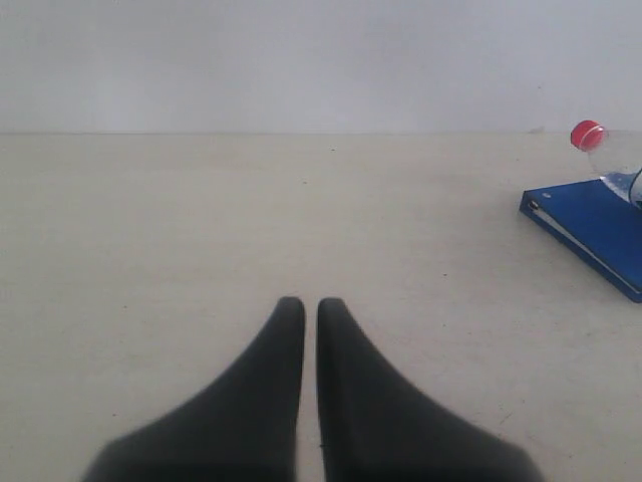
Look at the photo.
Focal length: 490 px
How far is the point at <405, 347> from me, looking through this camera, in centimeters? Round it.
Around 36 centimeters.
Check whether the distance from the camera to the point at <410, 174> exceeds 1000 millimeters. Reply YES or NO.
NO
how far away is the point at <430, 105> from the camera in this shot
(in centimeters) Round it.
It's about 68 centimeters away.
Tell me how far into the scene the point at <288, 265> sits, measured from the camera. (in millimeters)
Roughly 439 millimeters.
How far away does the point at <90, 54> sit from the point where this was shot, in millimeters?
Estimated at 605 millimeters.
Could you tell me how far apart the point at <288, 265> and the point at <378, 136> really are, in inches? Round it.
It comes to 13 inches.
